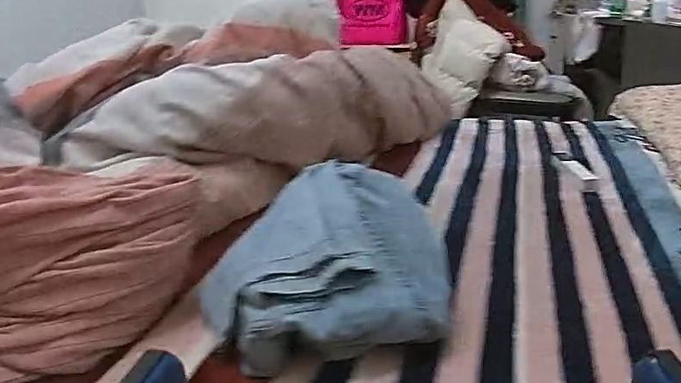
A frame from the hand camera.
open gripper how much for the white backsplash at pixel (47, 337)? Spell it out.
Not in the image
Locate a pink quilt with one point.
(67, 205)
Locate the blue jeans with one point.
(337, 266)
